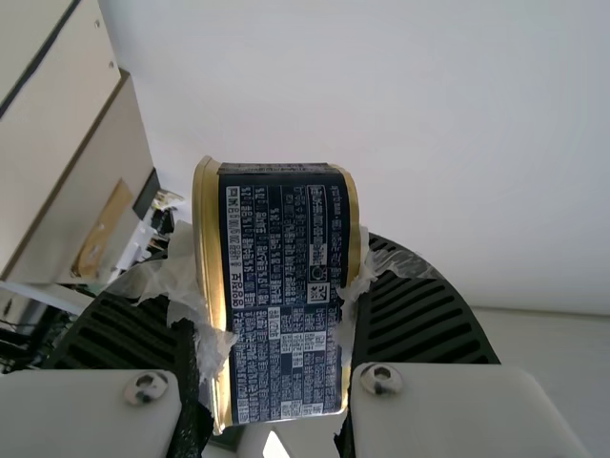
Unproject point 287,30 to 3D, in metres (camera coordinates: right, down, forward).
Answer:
(-0.030, -0.321, 0.617)

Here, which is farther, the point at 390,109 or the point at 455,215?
the point at 455,215

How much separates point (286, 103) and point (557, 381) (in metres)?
1.362

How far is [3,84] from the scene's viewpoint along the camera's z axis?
1.830ft

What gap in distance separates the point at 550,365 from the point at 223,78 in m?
1.466

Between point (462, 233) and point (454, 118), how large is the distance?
451 millimetres

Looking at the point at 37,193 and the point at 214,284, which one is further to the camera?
the point at 37,193

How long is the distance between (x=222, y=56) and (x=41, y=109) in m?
0.341

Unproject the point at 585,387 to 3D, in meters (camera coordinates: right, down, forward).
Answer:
(0.968, 0.569, 1.270)

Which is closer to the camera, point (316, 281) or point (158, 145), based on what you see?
point (316, 281)

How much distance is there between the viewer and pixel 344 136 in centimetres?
81.3

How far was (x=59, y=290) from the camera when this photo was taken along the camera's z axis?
969 mm

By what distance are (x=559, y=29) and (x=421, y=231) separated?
25.14 inches

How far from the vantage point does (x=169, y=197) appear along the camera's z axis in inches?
63.98

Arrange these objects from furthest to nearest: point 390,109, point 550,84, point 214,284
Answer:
point 390,109
point 550,84
point 214,284

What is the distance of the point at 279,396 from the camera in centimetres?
11.3

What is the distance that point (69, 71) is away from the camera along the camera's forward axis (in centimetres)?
69.3

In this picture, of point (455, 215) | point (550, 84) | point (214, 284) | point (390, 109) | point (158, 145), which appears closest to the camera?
point (214, 284)

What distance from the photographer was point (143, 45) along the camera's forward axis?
781 millimetres

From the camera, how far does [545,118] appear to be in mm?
610

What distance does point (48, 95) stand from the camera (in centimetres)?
66.3

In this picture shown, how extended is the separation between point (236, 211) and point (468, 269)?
1.227 metres

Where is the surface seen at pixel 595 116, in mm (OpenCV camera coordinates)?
(462, -168, 585)
